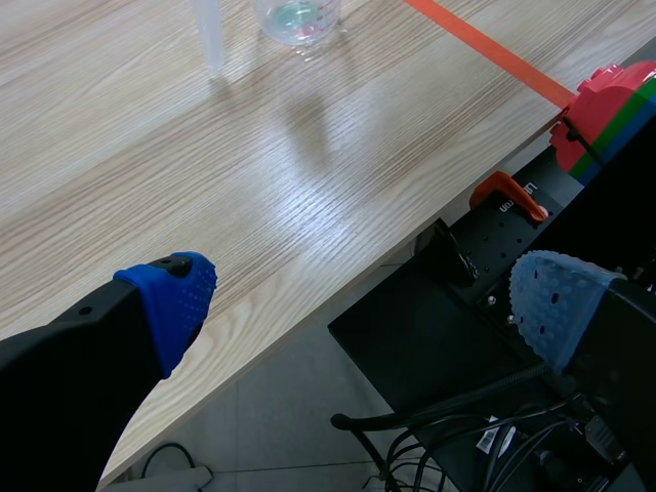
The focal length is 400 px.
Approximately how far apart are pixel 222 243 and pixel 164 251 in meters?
0.042

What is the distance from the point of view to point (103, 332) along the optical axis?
0.074 meters

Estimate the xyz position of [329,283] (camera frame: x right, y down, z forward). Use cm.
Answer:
(-0.1, 1.9, 26.7)

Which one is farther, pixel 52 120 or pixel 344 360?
pixel 344 360

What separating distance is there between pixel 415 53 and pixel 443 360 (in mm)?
325

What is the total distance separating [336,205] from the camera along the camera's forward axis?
29.0 cm

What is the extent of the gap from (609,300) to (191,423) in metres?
0.998

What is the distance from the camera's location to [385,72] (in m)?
0.338

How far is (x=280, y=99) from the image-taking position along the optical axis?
0.332 metres

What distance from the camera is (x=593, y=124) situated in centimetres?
29.5

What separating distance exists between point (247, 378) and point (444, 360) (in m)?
0.615

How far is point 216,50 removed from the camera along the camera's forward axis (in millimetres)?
327

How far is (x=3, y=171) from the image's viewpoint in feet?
1.042

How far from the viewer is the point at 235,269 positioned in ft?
0.900

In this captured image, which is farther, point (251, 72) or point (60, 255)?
point (251, 72)

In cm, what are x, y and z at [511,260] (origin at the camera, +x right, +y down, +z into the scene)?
(22.3, 0.8, 49.5)

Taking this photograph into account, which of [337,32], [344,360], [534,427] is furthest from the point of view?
[344,360]
